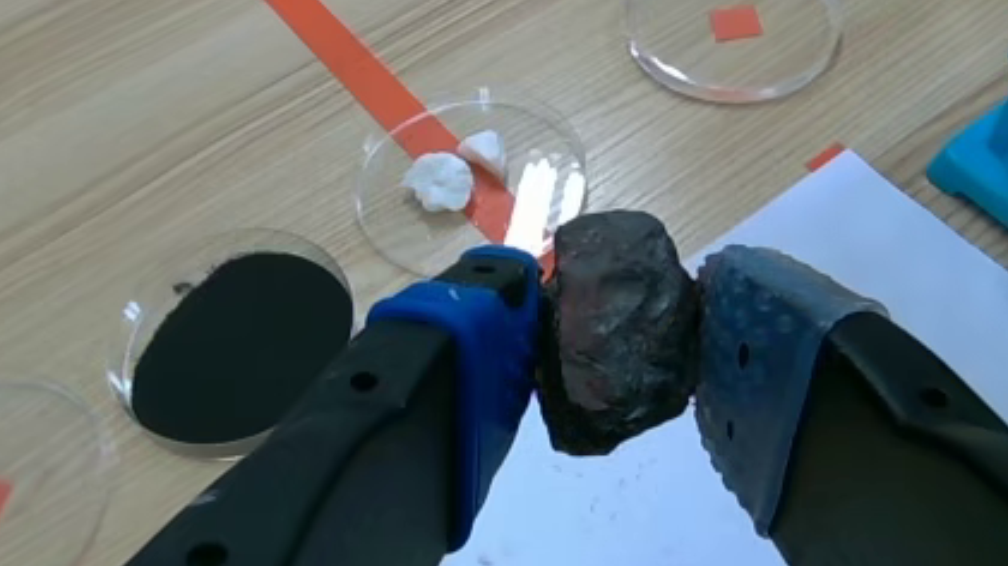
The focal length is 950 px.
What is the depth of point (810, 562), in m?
0.12
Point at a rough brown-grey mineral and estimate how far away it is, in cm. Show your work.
Position in the image: (625, 305)
Edges: (614, 444), (625, 211)
Apparent size = √((625 − 614)² + (444 − 211)²) = 233 px
True size ≈ 3.3 cm
Depth = focal length × true size / apparent size = 950 × 3.3 / 233 = 13.5 cm
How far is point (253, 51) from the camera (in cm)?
41.9
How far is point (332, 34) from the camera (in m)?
0.42
